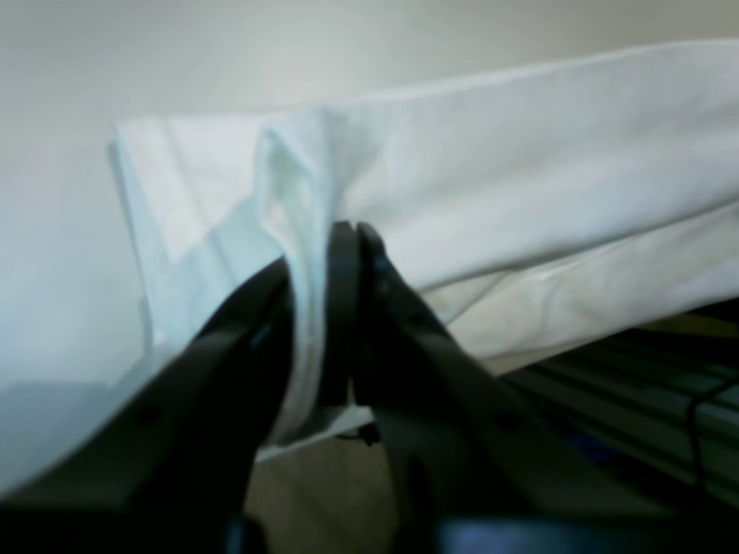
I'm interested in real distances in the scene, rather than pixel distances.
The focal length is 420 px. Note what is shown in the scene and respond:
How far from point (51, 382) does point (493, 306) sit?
0.191 metres

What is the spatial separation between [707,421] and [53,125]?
15.09 inches

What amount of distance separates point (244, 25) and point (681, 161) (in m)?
0.234

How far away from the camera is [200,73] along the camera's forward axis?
0.167 meters

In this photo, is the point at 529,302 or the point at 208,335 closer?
the point at 208,335

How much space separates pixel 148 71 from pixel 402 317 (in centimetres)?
15.0

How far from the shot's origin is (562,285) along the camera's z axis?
21.1 centimetres

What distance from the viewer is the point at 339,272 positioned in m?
0.101

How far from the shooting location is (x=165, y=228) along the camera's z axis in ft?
0.511

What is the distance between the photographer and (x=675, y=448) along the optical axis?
0.289 meters

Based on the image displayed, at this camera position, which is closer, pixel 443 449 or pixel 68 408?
pixel 443 449

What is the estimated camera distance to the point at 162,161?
6.21 inches

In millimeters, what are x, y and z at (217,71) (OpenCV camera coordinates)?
(-63, -86, 169)

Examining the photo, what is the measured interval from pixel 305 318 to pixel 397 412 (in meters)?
0.029

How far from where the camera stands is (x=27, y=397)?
153 mm

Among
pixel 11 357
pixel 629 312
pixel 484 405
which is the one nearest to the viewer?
pixel 484 405

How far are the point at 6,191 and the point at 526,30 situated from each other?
24.6 centimetres

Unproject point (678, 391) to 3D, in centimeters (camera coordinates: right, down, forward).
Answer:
(20.9, 7.8, 29.9)

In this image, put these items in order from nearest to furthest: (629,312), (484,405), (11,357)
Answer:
1. (484,405)
2. (11,357)
3. (629,312)

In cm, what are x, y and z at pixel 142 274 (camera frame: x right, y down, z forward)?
(-9.3, -0.1, 16.4)

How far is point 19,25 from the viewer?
0.473 ft

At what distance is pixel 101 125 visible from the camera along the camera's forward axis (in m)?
0.156
